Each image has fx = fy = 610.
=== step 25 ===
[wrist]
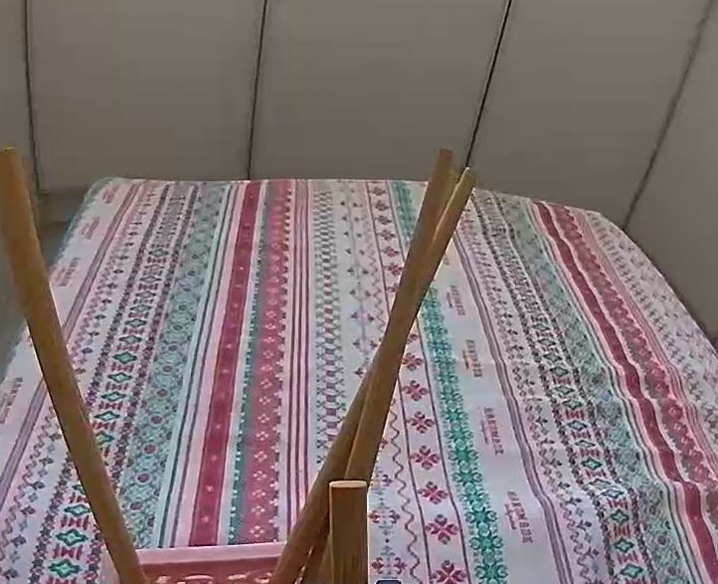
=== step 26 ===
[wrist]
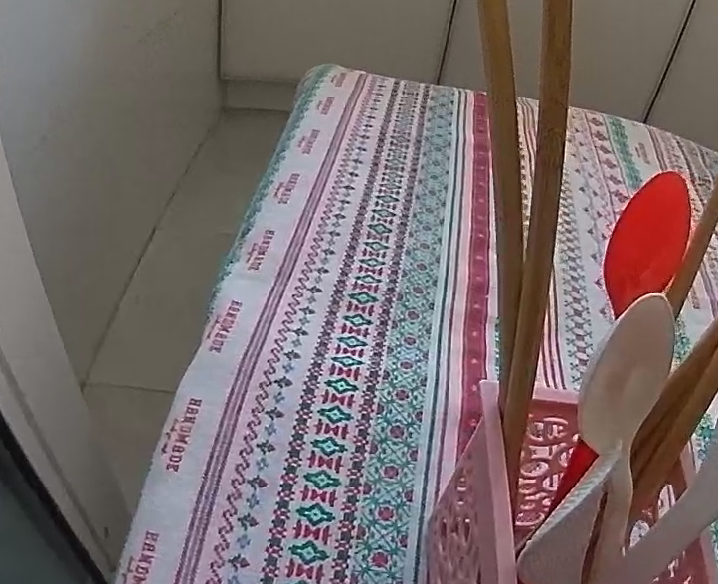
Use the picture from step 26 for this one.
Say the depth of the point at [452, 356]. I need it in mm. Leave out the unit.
341
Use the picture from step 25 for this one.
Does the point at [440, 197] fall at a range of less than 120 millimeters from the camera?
No
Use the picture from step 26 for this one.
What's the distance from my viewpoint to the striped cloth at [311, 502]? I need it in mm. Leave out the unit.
262
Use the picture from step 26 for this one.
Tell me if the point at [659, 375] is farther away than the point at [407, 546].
No
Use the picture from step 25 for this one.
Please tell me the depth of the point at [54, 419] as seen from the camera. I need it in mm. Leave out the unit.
337
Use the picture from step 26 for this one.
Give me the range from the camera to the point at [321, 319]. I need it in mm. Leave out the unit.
349
